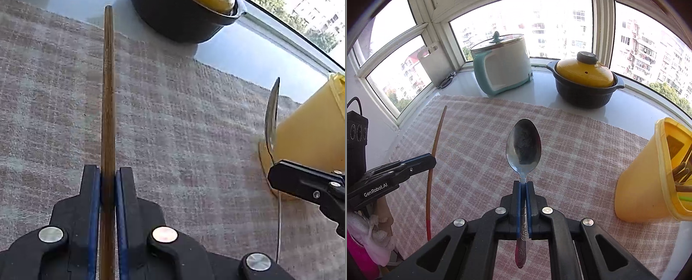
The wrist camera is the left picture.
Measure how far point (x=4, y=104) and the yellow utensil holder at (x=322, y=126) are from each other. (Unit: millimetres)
Around 317 millimetres.
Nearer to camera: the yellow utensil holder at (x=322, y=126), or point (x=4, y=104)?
It's point (x=4, y=104).
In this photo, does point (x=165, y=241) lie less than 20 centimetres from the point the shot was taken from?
Yes.
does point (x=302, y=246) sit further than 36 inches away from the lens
No.
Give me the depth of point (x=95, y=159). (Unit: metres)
Estimated at 0.247 metres.
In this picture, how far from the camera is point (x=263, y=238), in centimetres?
It's about 32.7 centimetres away.
